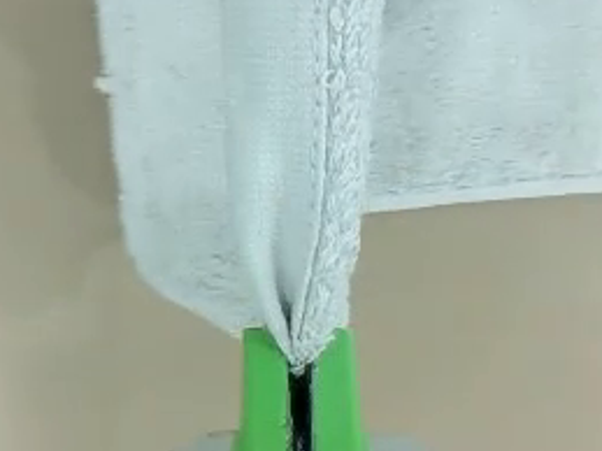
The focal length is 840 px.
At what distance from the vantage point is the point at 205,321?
0.269m

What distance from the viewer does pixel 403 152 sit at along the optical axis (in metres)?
0.254

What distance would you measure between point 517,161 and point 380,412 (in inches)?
4.09

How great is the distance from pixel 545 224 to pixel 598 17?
71 millimetres

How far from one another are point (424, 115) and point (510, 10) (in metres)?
0.041

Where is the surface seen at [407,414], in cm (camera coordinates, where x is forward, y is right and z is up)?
(30.3, 3.9, -7.0)

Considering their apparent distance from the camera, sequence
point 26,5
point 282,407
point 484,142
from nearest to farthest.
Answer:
1. point 282,407
2. point 26,5
3. point 484,142

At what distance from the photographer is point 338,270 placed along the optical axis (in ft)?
0.457

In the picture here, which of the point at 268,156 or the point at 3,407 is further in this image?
the point at 3,407

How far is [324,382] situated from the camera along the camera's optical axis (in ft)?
0.431

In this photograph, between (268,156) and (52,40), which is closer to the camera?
(268,156)

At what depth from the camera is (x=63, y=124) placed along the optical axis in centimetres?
23.4

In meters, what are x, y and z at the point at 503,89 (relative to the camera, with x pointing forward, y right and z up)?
(0.249, 0.062, 0.041)

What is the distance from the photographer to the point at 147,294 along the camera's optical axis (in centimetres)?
26.3

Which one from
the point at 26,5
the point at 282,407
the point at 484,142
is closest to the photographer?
the point at 282,407

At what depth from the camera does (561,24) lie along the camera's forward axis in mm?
243

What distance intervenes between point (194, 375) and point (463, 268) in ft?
0.318

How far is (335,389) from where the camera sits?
0.427 ft

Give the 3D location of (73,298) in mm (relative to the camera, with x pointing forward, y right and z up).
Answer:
(260, -72, -24)

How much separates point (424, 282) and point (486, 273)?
0.073 ft

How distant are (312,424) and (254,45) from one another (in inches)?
2.40

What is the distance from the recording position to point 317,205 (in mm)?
138
